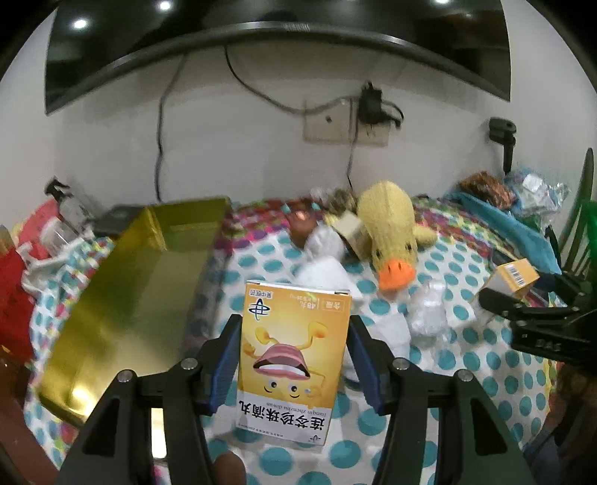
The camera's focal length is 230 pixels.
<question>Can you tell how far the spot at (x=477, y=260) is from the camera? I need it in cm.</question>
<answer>The camera is 29.3 centimetres from the spot at (x=477, y=260).</answer>
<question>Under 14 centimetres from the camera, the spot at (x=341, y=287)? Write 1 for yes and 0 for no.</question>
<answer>0</answer>
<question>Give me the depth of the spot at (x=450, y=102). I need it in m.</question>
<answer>Depth: 0.332 metres.</answer>
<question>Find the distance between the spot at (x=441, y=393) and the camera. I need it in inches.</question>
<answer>It's about 2.4 inches away.</answer>
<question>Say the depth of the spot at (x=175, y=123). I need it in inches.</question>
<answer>About 13.0 inches.</answer>
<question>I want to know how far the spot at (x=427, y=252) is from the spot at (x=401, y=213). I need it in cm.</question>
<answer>It's about 8.1 centimetres.</answer>
